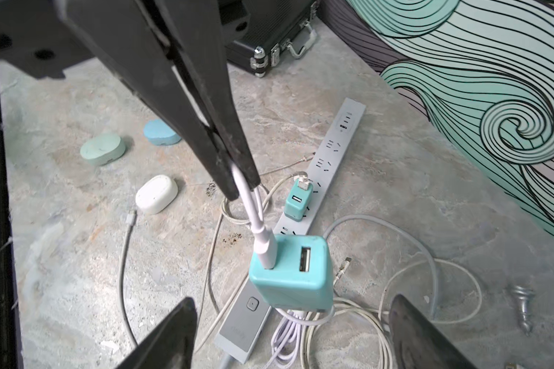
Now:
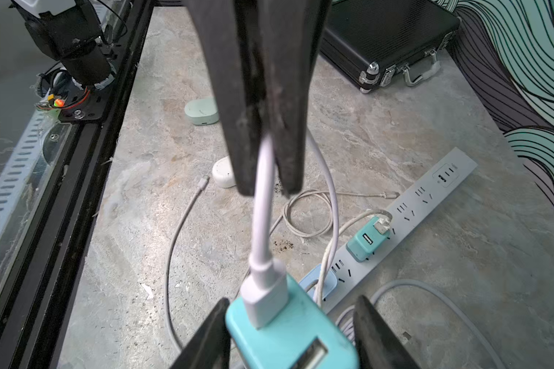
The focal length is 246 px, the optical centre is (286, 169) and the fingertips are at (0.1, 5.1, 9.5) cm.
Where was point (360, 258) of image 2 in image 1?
[298, 218]
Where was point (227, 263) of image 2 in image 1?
[184, 279]
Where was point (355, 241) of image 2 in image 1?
[288, 205]
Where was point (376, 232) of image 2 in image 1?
[301, 190]
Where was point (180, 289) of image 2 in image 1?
[145, 326]
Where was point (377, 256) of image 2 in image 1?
[312, 210]
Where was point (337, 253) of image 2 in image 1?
[280, 222]
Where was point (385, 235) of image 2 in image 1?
[309, 189]
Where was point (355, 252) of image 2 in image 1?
[292, 214]
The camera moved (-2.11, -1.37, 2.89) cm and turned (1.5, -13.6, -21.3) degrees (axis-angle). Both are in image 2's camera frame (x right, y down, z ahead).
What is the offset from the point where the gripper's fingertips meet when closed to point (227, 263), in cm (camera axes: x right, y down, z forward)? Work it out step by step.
Match in image 1: (184, 279)
Lens distortion: small
Without the rotation = (184, 279) rotated by (-1.5, 13.6, 21.3) degrees = (215, 246)
Shift in y = 246 - 263 = -17 px
Pixels from centre = 246 - 169 = 77 px
Depth = (focal length · move down - pixels from centre · move ahead) / shift = (246 · (-1.37) - 77 · 2.89) / (-17) = (-337.02 - 222.53) / (-17) = -559.55 / (-17) = 32.9 cm
Right of the camera ≈ -8.0 cm
Down from the camera ≈ 11.7 cm
From the fingertips = (right, down, depth) - fingertips = (-8.0, 11.7, 32.9) - (0.1, 5.1, 9.5) = (-8.1, 6.6, 23.4) cm
Between the fingers? no
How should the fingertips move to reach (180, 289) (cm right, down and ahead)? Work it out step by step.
Match in image 1: (145, 326)
Lens distortion: small, but non-square pixels can throw off triangulation
Estimated depth ≈ 30.8 cm
Right of the camera ≈ -13.4 cm
Down from the camera ≈ 14.1 cm
From the fingertips = (right, down, depth) - fingertips = (-13.4, 14.1, 30.8) - (0.1, 5.1, 9.5) = (-13.5, 9.0, 21.3) cm
Between the fingers? no
